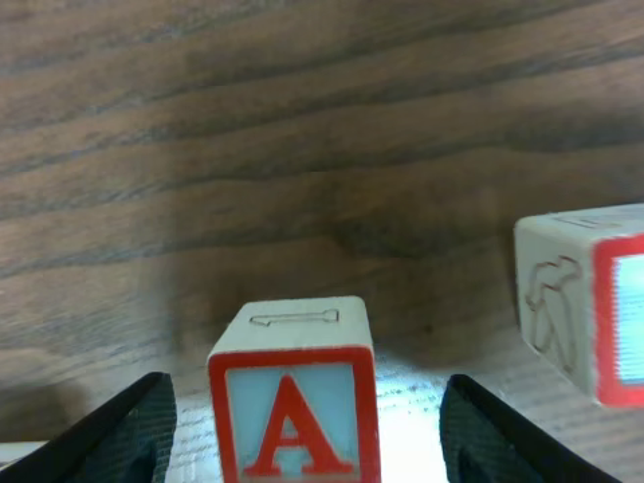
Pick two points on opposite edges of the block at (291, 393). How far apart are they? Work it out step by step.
Actual size ~ 2.8 cm
Edge pixels: (212, 398), (374, 388)
Size in the image = sqrt((374 - 212)**2 + (398 - 388)**2) = 162 px
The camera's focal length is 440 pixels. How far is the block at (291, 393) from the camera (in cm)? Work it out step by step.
Distance from the camera = focal length * actual size / size in the image = 440 * 2.8 / 162 = 7.6 cm
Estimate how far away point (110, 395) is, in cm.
11.2
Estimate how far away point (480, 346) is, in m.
0.10
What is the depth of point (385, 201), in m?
0.10
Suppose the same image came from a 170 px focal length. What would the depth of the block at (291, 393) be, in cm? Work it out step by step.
Distance from the camera = focal length * actual size / size in the image = 170 * 2.8 / 162 = 2.9 cm
